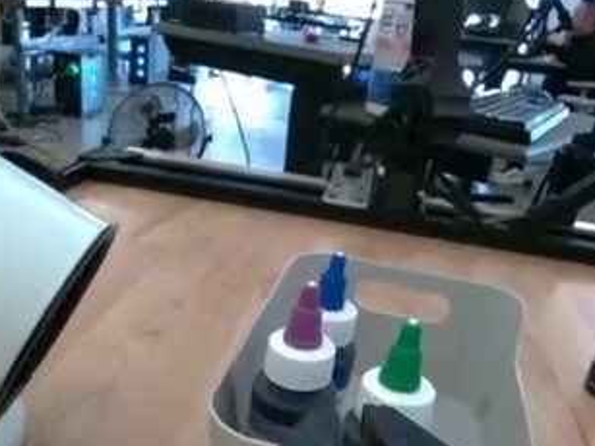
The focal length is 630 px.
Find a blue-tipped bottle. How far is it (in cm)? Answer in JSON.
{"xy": [342, 313], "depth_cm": 28.3}
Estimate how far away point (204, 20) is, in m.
1.21
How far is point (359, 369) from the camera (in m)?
0.41
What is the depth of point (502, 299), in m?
0.37
